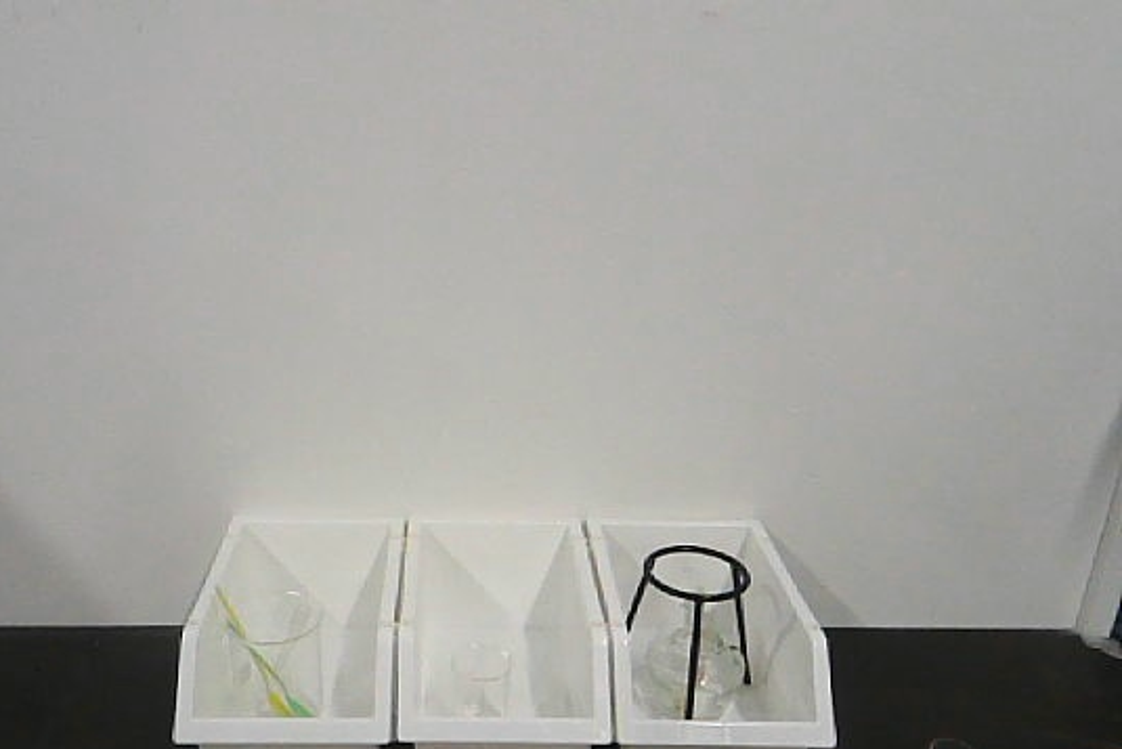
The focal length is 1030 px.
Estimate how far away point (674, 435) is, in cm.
88.5
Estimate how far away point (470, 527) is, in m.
0.918
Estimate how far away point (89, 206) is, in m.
0.816
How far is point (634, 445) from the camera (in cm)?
89.1
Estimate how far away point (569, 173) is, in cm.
79.9
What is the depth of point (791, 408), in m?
0.879
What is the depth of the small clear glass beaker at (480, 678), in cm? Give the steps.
Edges: (449, 678), (510, 678)
Actual span ≈ 5.4 cm
Span in pixels = 510 - 449 = 61 px
Distance from the camera = focal length × actual span / span in pixels = 1030 × 5.4 / 61 = 91.2 cm
